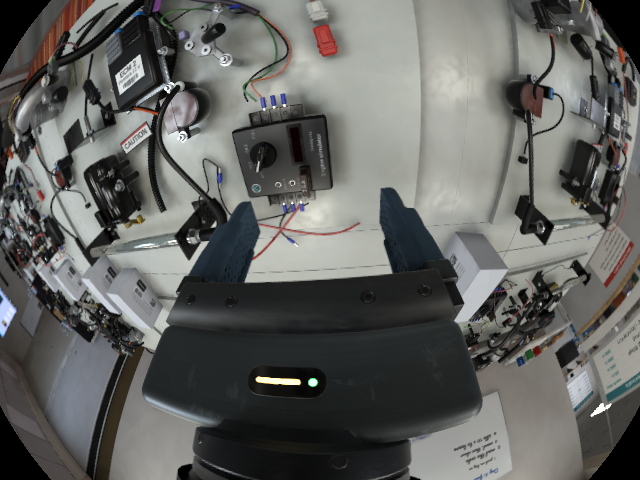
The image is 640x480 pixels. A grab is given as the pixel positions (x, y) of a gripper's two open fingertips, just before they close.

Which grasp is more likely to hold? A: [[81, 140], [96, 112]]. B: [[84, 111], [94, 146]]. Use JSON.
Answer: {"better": "B", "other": "finger_hits_object"}

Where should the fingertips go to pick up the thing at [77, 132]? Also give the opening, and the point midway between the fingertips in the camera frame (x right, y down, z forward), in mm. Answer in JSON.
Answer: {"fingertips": [[80, 118], [88, 147]], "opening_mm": 66, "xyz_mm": [-447, -202, 195]}

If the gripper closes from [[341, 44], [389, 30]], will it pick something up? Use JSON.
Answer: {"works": false, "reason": "misses"}

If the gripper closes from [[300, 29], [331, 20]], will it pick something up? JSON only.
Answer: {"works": false, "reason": "slips"}

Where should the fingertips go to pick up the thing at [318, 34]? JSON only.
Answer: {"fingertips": [[308, 47], [341, 38]]}

